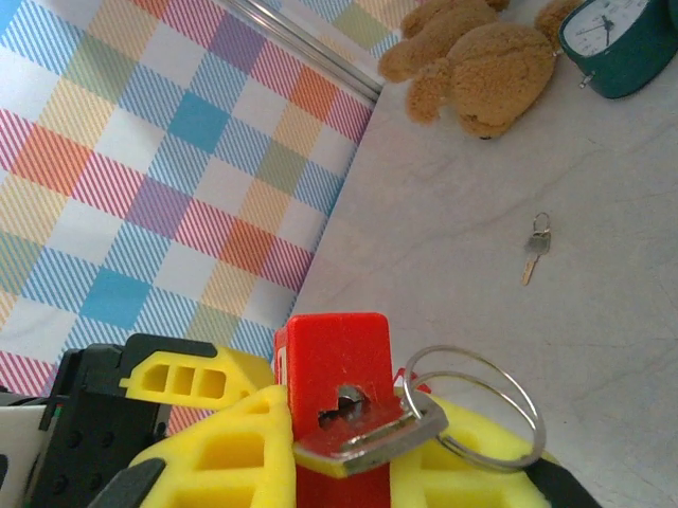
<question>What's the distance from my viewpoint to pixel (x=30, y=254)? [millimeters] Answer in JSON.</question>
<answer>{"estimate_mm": 657}</answer>
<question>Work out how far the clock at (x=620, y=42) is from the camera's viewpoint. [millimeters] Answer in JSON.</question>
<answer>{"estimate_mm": 331}</answer>
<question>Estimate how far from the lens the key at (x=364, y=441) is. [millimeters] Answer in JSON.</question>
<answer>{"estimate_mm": 67}</answer>
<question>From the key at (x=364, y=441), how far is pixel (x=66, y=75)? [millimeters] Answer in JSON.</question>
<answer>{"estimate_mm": 816}</answer>
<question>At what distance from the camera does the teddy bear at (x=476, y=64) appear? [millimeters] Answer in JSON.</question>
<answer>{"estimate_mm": 423}</answer>
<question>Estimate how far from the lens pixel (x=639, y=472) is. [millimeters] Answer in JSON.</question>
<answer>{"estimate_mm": 254}</answer>
